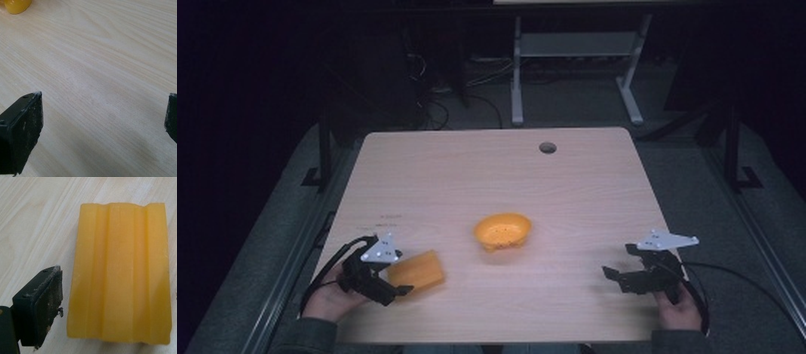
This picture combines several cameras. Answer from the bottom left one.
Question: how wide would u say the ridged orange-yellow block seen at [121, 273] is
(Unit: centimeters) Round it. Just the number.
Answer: 7

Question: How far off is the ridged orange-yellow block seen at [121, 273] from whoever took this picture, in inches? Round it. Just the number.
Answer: 4

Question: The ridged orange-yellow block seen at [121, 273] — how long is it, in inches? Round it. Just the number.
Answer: 4

